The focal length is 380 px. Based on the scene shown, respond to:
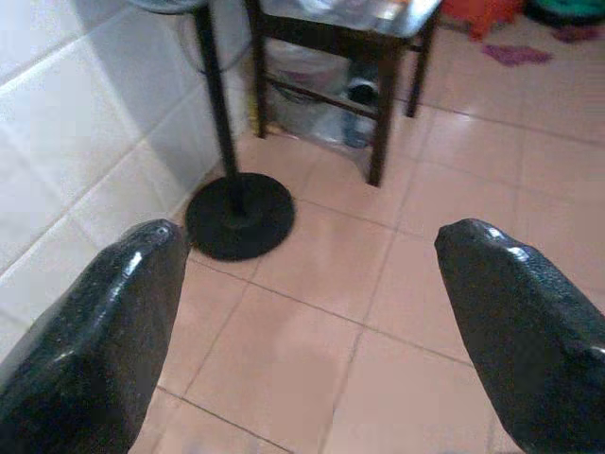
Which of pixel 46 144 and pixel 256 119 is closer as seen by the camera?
pixel 46 144

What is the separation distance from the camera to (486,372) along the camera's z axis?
3.13 inches

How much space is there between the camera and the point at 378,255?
89.7 centimetres

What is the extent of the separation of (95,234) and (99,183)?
0.338 feet

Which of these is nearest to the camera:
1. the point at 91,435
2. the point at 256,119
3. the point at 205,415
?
the point at 91,435

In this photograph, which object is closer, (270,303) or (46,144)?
(46,144)

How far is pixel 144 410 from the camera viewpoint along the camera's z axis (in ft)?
0.249

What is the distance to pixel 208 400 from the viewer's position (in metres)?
0.739

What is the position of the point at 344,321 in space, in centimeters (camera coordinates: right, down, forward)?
(8.9, 21.2, 81.8)

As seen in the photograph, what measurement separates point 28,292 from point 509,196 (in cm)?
107.0

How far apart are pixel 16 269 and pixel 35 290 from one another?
62 mm

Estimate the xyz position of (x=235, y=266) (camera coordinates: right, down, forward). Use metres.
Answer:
(-0.155, 0.103, 0.891)

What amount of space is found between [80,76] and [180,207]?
419 mm

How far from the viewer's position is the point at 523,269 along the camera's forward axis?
0.229 feet

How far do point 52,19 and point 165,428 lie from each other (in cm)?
70.6

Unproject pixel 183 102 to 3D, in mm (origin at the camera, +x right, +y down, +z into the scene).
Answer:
(-270, -271, 872)

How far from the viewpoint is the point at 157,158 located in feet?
2.796

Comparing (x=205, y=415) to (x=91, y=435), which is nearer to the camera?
(x=91, y=435)

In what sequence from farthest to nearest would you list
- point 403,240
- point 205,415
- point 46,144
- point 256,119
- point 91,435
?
point 256,119 > point 403,240 > point 205,415 > point 46,144 > point 91,435

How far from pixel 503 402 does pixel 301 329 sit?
0.762 metres

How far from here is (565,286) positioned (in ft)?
0.214

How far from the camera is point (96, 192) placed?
0.727 m

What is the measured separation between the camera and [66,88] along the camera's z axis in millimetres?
606
